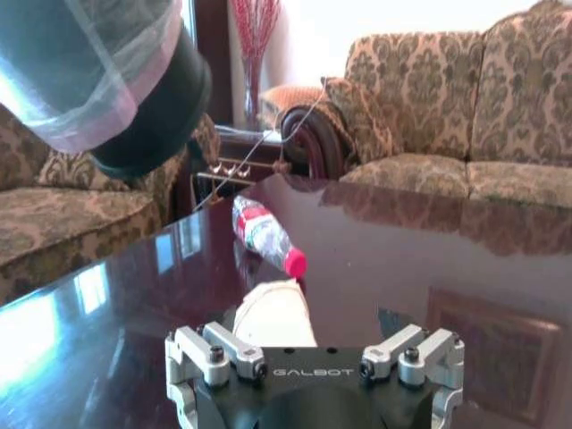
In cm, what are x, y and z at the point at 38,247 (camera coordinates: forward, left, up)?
(72.4, 62.9, -5.0)

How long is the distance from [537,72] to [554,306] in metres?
1.51

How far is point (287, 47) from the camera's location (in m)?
2.32

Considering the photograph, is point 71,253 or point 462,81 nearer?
point 71,253

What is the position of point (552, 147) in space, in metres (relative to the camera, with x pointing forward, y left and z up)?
(1.386, -1.268, 0.261)

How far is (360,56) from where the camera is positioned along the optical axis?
5.873ft

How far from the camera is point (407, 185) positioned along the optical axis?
1.18m

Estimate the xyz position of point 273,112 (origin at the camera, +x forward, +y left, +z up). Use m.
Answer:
(1.884, 0.103, 0.526)

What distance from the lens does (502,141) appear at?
1.48 meters

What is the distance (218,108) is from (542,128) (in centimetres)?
220.1

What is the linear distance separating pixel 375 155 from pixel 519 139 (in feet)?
2.40

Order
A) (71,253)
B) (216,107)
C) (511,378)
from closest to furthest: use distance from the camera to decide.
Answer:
(511,378) → (71,253) → (216,107)

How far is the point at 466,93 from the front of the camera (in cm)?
155.3

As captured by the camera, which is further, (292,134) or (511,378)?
(292,134)

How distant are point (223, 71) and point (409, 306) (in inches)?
99.38

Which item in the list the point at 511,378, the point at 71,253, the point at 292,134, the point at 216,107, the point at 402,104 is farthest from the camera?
the point at 216,107

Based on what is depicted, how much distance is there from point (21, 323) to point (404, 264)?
511mm

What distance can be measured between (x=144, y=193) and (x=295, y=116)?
2.388 ft

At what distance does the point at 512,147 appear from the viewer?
1.46 m

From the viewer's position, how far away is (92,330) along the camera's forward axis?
0.33 meters

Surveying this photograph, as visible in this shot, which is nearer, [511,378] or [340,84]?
[511,378]

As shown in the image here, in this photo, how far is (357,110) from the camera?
1425 millimetres

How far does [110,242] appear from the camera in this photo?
0.87m
